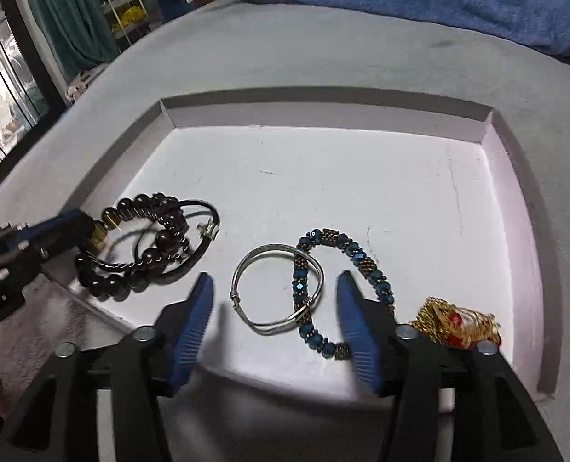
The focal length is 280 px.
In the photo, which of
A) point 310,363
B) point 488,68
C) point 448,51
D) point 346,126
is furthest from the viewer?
point 448,51

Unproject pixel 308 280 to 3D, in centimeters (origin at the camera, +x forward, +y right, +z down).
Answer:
(14.3, 1.2, 2.5)

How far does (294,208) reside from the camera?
0.564 feet

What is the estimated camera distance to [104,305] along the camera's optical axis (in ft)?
0.491

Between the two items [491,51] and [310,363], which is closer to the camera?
[310,363]

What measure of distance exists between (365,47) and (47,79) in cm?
207.3

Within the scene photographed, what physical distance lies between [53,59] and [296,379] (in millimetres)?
2108

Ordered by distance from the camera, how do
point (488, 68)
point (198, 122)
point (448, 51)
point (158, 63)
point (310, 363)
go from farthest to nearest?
point (158, 63) → point (448, 51) → point (488, 68) → point (198, 122) → point (310, 363)

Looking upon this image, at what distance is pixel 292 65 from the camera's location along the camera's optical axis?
0.311 meters

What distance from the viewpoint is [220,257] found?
0.524 ft

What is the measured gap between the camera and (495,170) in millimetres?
153

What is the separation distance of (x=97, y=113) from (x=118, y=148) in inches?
8.58

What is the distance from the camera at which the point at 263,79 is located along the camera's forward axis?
29.7 centimetres

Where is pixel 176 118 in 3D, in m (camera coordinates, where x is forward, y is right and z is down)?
(0.244, -0.105, -0.108)

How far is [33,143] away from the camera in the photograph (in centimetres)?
130.2

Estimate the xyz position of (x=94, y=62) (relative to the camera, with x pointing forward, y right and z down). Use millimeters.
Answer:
(1276, -1233, -1071)

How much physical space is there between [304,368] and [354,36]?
0.455 metres

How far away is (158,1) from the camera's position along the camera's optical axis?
115.4cm

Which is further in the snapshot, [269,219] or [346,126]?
[346,126]

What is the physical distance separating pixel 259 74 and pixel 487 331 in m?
0.340

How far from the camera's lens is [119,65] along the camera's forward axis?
0.424 metres

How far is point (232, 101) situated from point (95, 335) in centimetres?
20.5
